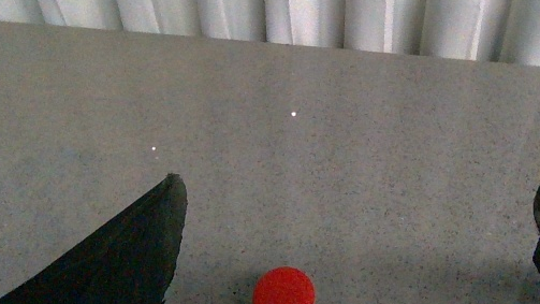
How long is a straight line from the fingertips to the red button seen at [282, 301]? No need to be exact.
19 cm
